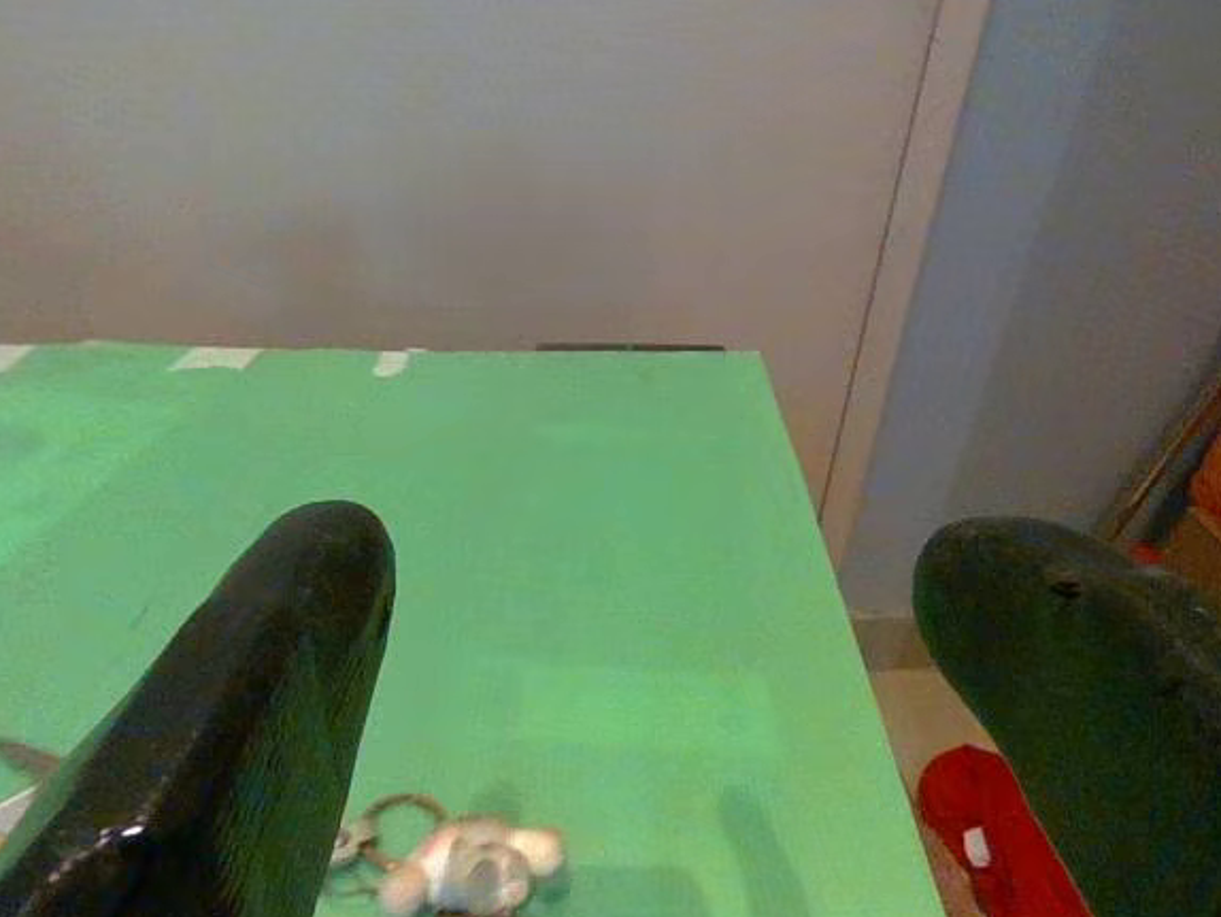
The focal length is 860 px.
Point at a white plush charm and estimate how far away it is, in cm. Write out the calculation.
Pixel: (479, 864)
Edges: (393, 870), (563, 862)
Size in pixels = sqrt((563 - 393)**2 + (870 - 862)**2) = 170 px
Physical size ~ 4.9 cm
Depth = focal length * physical size / size in pixels = 860 * 4.9 / 170 = 24.8 cm
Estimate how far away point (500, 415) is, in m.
0.467
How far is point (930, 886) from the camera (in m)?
0.246
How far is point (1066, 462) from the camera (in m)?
0.838
